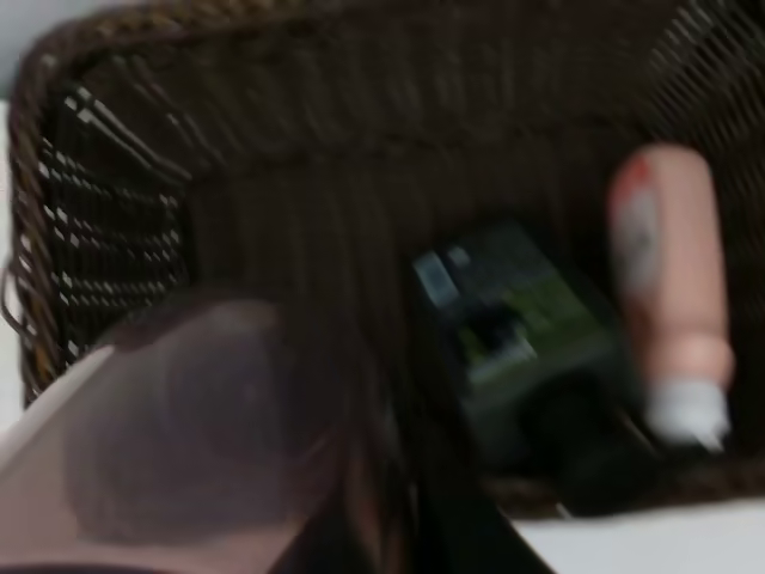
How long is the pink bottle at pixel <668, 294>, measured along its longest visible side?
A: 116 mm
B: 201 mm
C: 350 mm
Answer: A
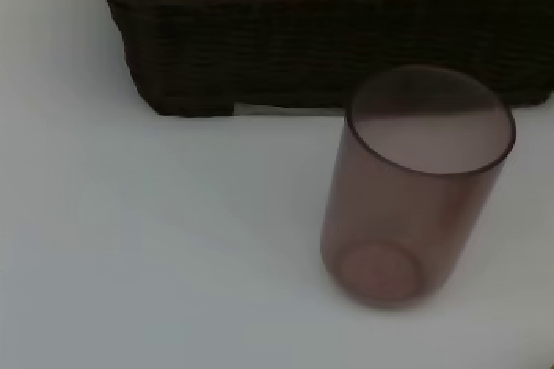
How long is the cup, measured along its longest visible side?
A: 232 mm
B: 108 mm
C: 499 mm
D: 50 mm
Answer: B
